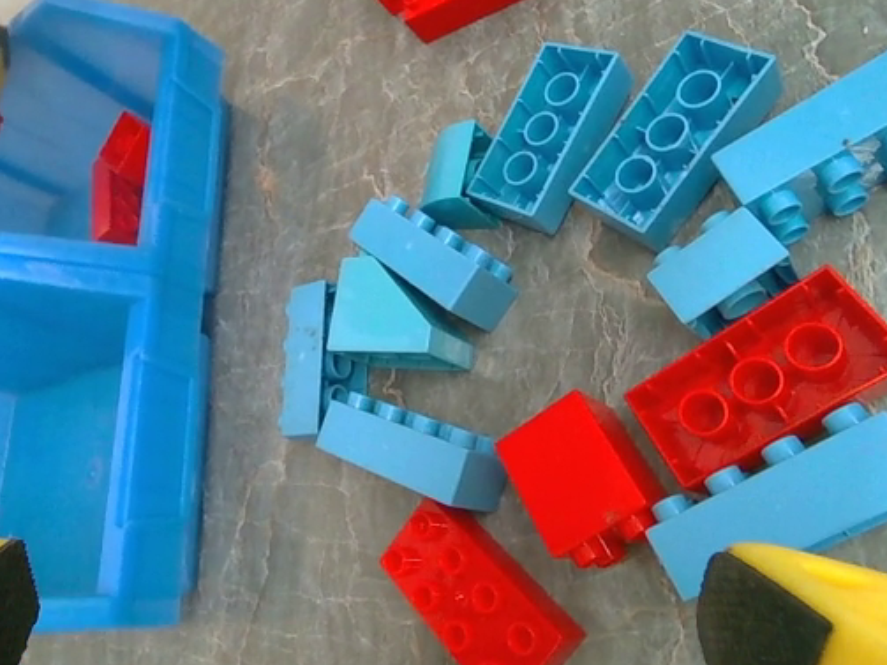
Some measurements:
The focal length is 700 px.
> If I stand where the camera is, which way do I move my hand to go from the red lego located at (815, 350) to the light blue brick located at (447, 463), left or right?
left
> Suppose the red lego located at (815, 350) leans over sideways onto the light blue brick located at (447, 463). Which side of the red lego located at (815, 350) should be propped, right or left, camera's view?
left
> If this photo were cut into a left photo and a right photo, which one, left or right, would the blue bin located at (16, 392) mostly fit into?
left
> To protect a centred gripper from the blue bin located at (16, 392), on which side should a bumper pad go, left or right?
left
